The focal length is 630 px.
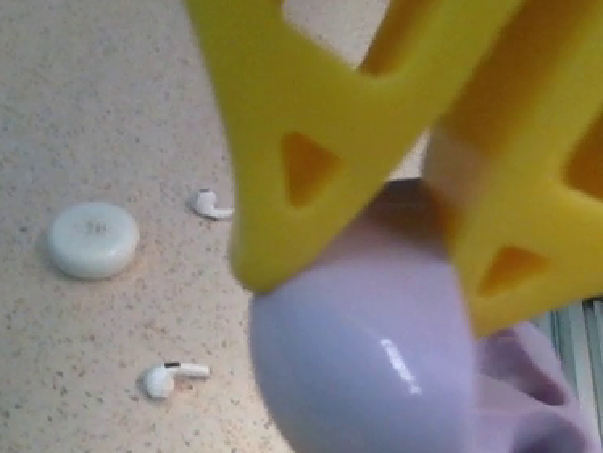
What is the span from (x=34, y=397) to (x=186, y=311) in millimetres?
86

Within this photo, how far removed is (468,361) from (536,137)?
0.018 m

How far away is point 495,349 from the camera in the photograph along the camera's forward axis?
75 millimetres

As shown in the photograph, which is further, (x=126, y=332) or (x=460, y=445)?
(x=126, y=332)

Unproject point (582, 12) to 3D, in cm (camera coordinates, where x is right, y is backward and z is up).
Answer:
(2.0, -4.4, 1.5)

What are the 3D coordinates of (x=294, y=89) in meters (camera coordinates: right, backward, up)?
(0.000, -0.046, 0.010)

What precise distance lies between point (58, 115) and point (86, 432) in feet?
0.766

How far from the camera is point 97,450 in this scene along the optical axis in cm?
29.3

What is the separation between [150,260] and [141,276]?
1.2cm

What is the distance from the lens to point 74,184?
403 mm

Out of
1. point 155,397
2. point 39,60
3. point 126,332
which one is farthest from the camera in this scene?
point 39,60

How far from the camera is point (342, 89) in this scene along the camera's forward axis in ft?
0.149

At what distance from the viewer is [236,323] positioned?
348 millimetres

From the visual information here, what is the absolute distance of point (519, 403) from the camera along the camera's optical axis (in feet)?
0.218

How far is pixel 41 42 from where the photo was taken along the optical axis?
0.495 m

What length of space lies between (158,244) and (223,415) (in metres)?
0.116

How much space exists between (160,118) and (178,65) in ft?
0.209

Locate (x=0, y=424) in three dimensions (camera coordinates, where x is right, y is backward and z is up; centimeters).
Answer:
(-14.1, -29.7, -9.3)

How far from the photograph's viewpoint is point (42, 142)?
425 millimetres

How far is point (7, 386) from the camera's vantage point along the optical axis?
0.310 meters

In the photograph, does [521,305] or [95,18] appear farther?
[95,18]

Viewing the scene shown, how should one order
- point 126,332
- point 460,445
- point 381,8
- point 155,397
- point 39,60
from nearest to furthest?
point 460,445, point 155,397, point 126,332, point 39,60, point 381,8

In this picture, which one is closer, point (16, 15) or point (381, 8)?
point (16, 15)
